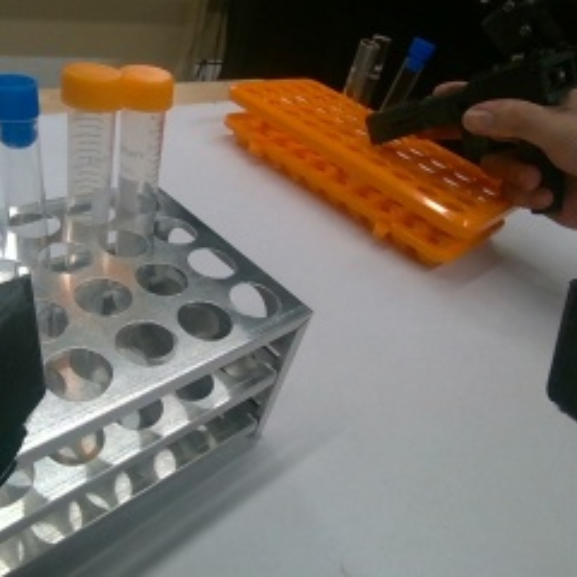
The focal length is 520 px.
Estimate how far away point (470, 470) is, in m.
0.248
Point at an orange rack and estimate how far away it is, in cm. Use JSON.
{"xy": [407, 188], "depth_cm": 37.6}
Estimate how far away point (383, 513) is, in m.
0.219
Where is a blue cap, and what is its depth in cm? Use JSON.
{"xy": [13, 90], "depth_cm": 15.6}
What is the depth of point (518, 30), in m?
0.337
